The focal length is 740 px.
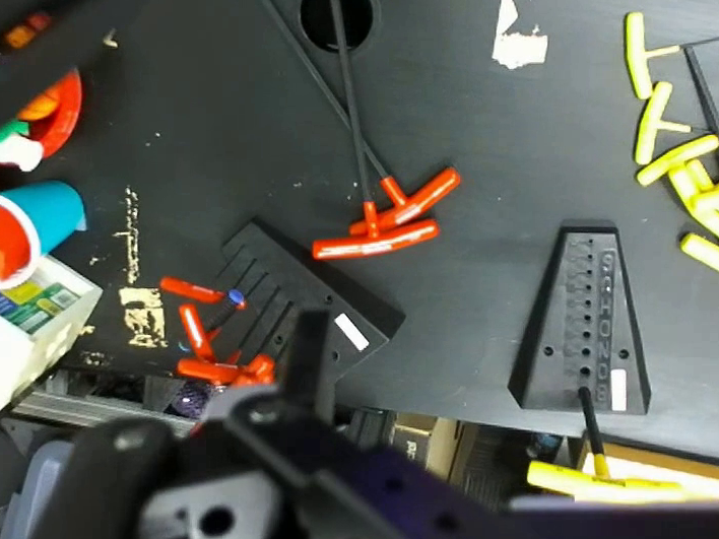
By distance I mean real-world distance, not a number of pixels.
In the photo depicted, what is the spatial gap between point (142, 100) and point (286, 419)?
0.74 meters

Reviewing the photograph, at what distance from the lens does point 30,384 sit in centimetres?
84.6

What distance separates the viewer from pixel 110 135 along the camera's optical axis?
0.81m

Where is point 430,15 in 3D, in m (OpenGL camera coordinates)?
(0.068, 0.244, -0.707)

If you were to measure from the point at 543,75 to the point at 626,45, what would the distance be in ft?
0.26

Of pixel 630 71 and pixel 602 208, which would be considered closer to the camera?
pixel 630 71

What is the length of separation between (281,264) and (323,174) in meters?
0.11

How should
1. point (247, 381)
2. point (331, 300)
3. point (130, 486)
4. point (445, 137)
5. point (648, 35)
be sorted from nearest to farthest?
point (130, 486) → point (648, 35) → point (445, 137) → point (331, 300) → point (247, 381)

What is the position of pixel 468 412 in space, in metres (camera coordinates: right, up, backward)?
(0.128, -0.167, -0.868)

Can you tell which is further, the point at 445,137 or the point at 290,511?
the point at 445,137

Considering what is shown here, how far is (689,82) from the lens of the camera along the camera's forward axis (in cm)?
69.5

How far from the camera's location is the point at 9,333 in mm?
743

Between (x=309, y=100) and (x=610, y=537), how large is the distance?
2.323 ft

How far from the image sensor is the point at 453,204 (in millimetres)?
780

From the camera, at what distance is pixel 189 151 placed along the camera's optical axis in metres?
0.80

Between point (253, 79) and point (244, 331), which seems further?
point (244, 331)

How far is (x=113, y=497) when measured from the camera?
9.7cm

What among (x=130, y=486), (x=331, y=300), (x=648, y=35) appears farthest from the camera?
(x=331, y=300)

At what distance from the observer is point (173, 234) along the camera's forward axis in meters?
0.84

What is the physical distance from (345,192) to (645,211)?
1.020ft

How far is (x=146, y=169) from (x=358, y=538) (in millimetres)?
777

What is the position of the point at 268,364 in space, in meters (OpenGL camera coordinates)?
(-0.104, -0.110, -0.867)

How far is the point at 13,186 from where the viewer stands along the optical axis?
84.1 centimetres
